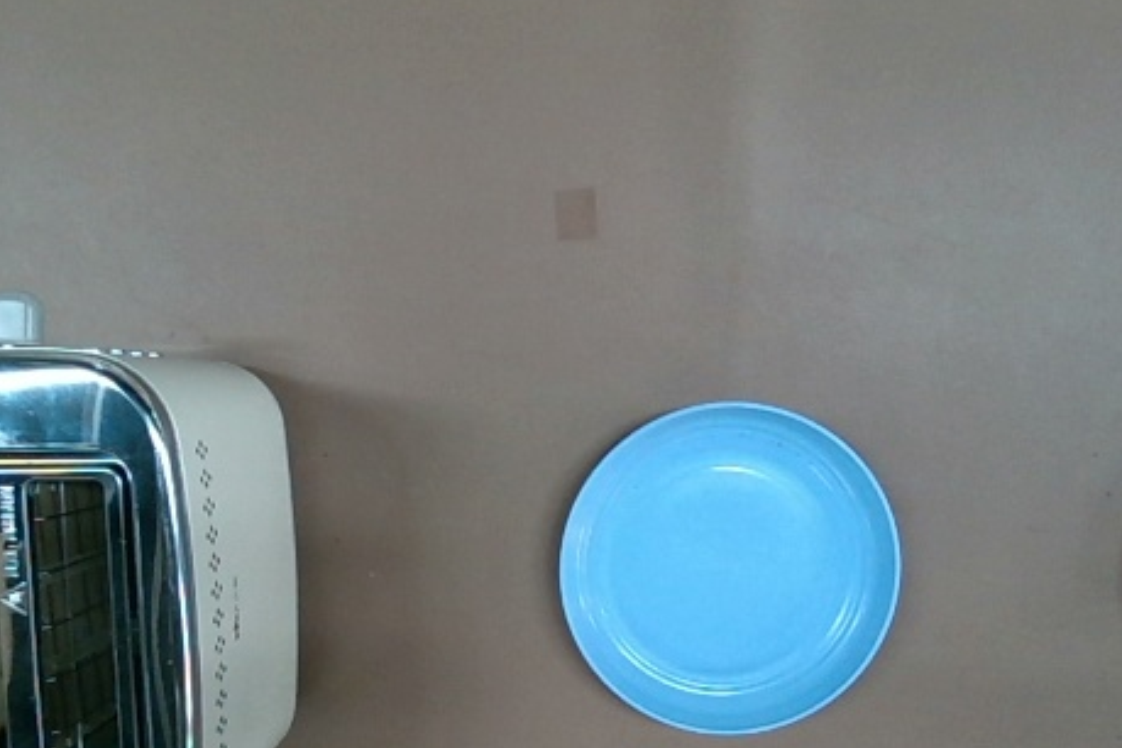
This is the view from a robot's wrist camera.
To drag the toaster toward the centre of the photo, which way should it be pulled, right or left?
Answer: right
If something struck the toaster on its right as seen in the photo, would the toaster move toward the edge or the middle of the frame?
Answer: the edge
